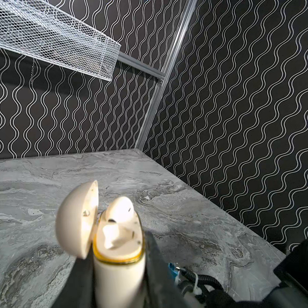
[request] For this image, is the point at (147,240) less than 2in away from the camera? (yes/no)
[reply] no
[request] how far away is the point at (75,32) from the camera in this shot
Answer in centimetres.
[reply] 44.7cm
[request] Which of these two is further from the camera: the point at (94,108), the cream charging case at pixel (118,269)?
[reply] the point at (94,108)
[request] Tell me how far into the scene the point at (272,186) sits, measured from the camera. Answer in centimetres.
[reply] 72.9cm
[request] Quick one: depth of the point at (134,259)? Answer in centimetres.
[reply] 6.8cm
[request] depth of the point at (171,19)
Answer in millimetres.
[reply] 804mm
